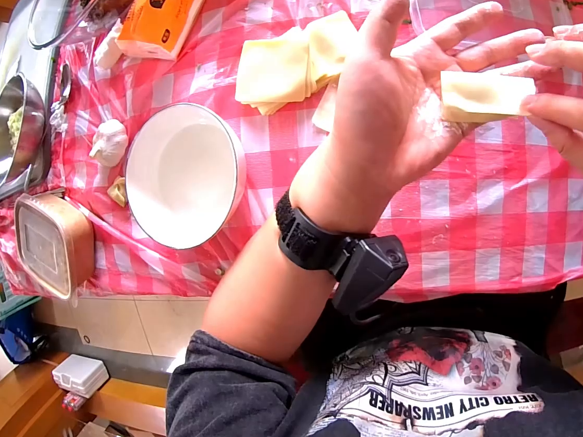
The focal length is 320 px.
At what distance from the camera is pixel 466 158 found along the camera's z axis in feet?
0.914

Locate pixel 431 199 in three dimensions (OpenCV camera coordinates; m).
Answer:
(0.136, -0.020, 0.295)

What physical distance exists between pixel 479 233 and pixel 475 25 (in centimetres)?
20.9

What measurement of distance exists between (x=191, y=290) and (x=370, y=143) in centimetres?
28.3

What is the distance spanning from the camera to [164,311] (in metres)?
1.272

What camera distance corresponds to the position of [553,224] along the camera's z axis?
0.873 ft

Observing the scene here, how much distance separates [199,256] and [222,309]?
0.089m

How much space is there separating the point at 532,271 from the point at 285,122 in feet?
1.032

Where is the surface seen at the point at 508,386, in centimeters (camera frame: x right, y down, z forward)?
(20.6, 17.0, 23.4)

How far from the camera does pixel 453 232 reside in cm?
29.4

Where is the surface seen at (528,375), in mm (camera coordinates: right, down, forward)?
(237, 168, 238)

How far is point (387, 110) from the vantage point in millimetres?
174

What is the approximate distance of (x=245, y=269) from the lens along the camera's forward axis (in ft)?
0.888

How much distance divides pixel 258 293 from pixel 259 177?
0.120m

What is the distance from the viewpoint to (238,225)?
344 mm

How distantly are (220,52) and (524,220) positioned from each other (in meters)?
0.379

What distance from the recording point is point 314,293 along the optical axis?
25.8cm

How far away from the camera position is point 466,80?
0.174 m
